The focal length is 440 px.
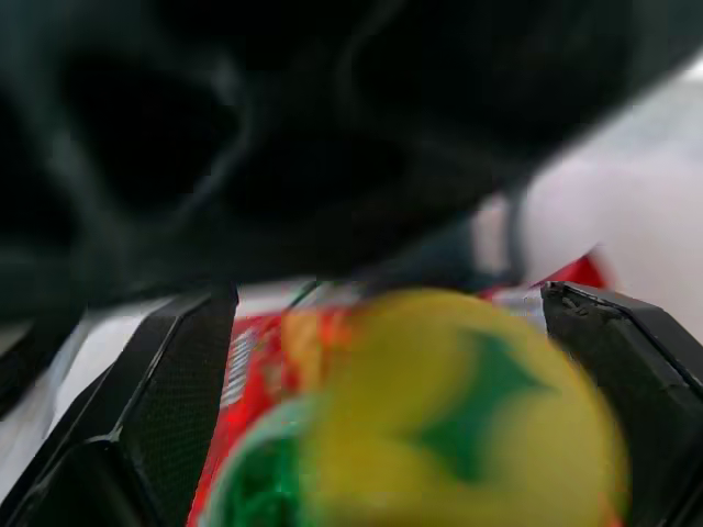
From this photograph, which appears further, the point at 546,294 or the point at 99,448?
the point at 546,294

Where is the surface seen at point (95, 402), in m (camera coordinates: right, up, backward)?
(-0.036, -0.020, -0.062)

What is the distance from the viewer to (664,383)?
0.063 meters

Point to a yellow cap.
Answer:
(439,417)

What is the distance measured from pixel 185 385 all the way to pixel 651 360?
0.075 m

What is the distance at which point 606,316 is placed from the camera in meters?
0.076

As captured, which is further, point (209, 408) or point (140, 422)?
point (209, 408)

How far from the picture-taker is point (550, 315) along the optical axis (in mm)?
93

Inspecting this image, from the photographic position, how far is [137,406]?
0.060 m

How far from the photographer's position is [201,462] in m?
0.077

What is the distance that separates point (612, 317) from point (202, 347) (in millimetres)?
74

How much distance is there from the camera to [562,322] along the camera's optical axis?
9.0 cm

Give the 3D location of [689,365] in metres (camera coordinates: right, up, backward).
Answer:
(0.051, -0.015, -0.064)

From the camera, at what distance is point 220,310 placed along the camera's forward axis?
92 mm

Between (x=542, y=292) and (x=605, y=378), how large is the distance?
0.029m

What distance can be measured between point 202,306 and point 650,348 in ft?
0.257

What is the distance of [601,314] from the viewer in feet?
0.255
